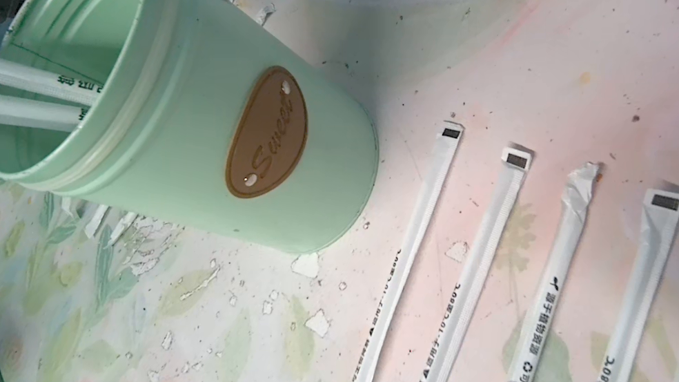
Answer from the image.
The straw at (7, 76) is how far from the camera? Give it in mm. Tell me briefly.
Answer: The depth of the straw at (7, 76) is 191 mm.
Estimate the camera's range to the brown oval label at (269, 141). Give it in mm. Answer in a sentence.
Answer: In camera coordinates, the brown oval label at (269, 141) has a depth of 210 mm.
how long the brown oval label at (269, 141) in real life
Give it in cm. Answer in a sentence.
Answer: In the real world, the longest dimension of the brown oval label at (269, 141) is about 5.7 cm.
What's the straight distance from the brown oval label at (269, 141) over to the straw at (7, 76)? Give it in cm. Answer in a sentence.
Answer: Measured point to point, the brown oval label at (269, 141) and the straw at (7, 76) are 10.7 cm apart.
